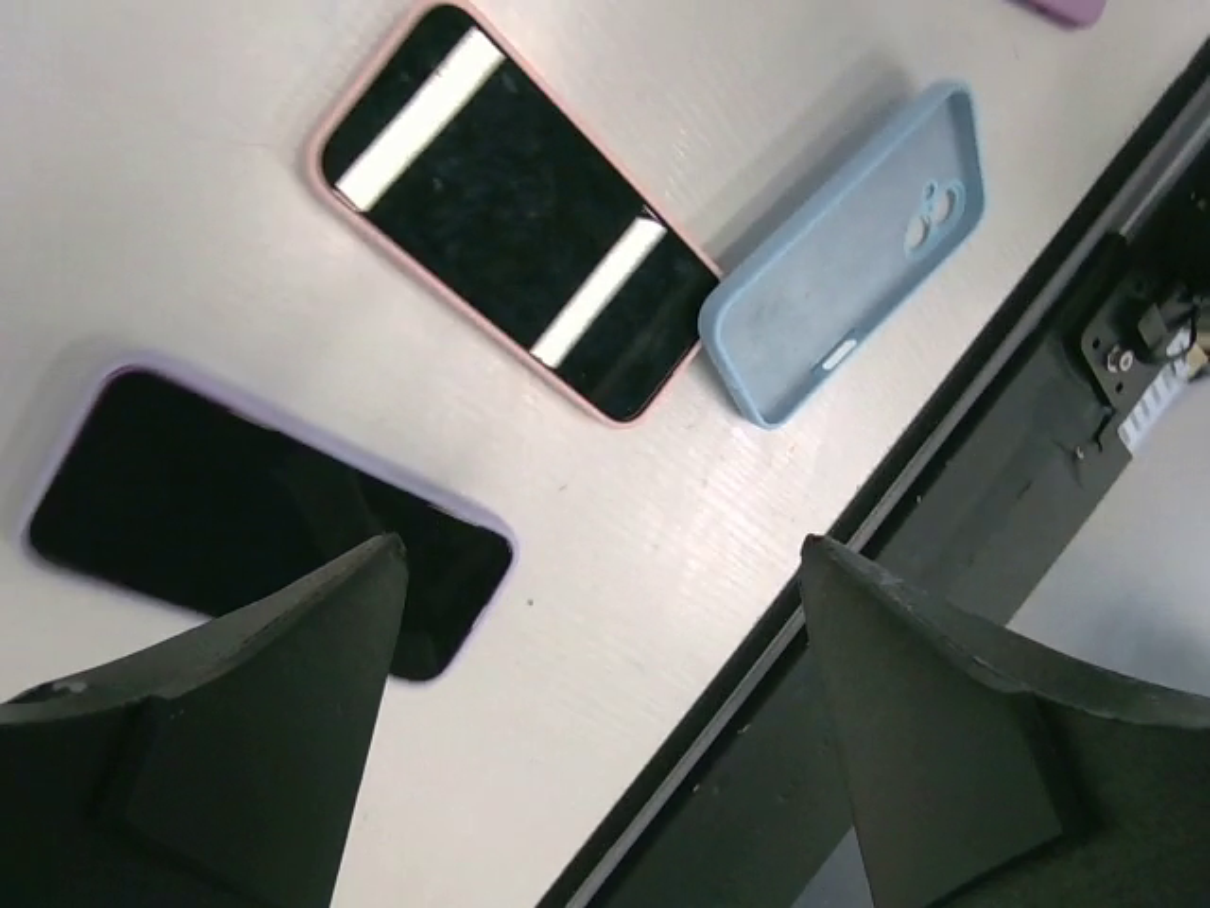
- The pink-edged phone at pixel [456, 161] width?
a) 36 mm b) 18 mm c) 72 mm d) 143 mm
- c) 72 mm
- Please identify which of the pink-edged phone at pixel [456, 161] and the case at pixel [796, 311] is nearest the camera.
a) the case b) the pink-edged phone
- b) the pink-edged phone
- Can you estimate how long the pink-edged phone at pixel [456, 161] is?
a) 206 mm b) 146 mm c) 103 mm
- b) 146 mm
